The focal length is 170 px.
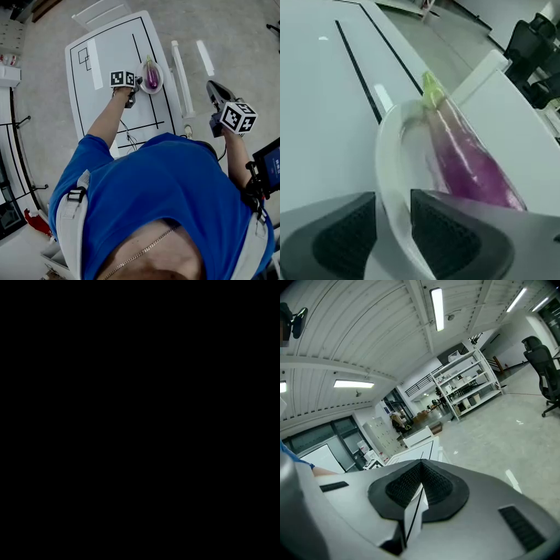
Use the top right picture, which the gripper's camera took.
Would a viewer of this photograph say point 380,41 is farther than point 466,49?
No

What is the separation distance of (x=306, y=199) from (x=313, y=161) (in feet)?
0.091

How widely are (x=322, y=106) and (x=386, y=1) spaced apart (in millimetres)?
2889

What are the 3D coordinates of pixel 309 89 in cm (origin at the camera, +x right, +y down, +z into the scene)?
(-10.0, -4.4, 12.6)

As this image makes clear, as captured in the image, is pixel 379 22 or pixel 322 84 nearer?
pixel 322 84

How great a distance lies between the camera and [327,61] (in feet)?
0.495

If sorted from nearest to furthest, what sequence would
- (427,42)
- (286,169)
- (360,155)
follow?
(286,169), (360,155), (427,42)

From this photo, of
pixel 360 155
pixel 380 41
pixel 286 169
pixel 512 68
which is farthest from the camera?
pixel 512 68

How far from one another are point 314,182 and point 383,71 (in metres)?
0.147

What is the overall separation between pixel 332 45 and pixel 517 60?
1671 millimetres

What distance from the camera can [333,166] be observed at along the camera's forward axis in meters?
0.112

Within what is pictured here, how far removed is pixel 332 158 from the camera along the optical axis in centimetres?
11.3

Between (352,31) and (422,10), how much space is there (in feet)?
10.794

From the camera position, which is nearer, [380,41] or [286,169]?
[286,169]

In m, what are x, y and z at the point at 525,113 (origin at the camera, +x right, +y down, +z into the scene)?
(0.139, -0.031, 0.207)

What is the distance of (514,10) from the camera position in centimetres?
357.2

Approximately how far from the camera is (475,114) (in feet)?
0.808

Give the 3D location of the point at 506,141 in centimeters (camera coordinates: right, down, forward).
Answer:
(11.7, 0.4, 22.3)

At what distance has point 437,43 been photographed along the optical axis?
233.1cm

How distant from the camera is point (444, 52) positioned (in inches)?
88.32

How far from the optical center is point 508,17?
12.396ft

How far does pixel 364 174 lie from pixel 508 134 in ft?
0.628

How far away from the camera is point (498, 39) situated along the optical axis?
4.383 metres
